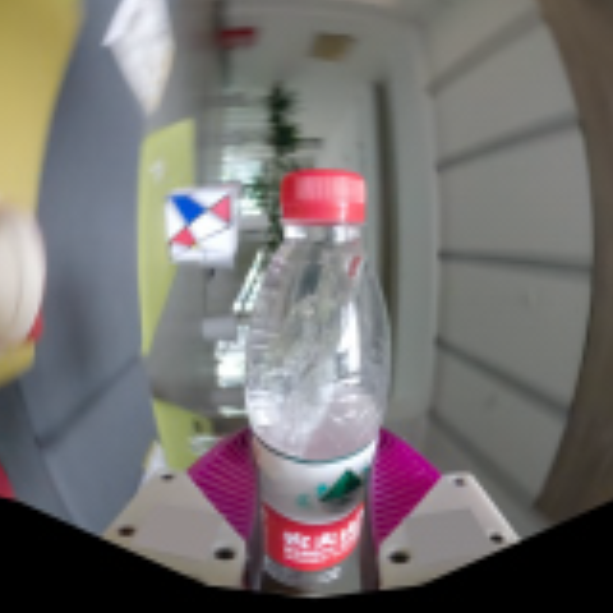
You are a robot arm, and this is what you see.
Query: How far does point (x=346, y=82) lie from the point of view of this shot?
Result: About 5.43 m.
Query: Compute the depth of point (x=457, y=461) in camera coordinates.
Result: About 3.70 m.
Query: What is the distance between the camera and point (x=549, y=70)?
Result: About 1.72 m.
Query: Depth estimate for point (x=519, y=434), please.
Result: About 2.68 m.
